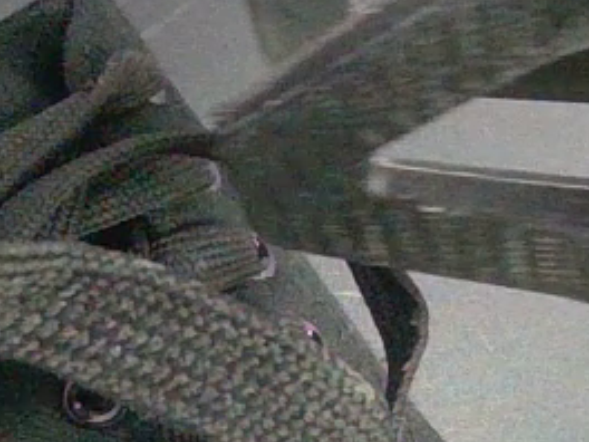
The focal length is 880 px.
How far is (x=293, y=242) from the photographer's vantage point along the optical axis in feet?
0.296

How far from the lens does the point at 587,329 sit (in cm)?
27.7

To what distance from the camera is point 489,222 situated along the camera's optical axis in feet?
0.275

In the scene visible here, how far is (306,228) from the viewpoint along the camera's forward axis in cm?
8.9

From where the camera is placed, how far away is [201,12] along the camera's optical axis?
216 mm

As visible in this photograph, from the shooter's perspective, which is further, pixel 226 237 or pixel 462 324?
pixel 462 324

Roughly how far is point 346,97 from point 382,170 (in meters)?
0.010

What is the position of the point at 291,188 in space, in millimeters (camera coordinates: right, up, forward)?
(0, 3, 87)

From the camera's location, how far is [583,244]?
0.272ft

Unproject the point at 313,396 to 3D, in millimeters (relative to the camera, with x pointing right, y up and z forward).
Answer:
(2, -17, 88)

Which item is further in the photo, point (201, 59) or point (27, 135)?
point (201, 59)

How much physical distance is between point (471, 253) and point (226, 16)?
0.149 metres

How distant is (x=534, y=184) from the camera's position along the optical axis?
89 millimetres

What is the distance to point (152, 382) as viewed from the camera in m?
0.086

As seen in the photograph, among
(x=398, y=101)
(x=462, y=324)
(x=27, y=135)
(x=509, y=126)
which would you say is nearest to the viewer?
(x=398, y=101)
